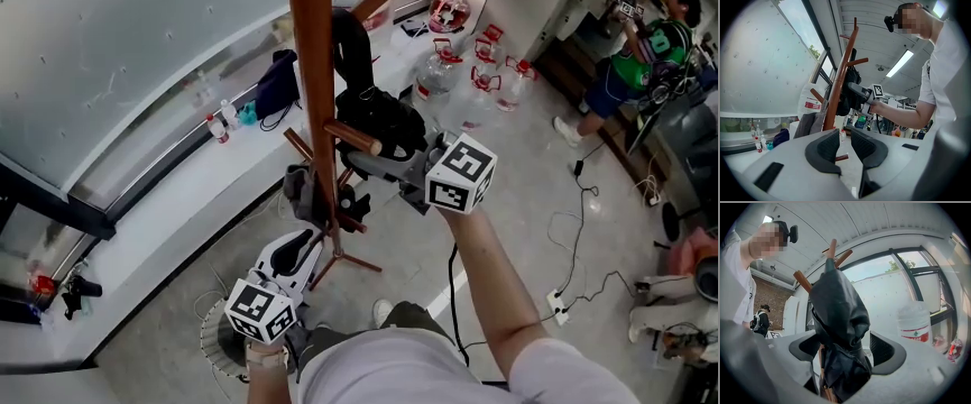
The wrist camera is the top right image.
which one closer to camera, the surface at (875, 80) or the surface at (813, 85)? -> the surface at (813, 85)
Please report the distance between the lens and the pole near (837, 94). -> about 18 centimeters
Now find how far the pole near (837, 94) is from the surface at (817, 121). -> about 10 centimeters
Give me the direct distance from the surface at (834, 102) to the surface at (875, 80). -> about 317 centimeters
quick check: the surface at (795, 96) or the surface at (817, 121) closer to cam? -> the surface at (817, 121)
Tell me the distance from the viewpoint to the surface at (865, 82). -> about 316 centimeters
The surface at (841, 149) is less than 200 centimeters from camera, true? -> yes
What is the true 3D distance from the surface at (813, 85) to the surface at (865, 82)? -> about 311 centimeters
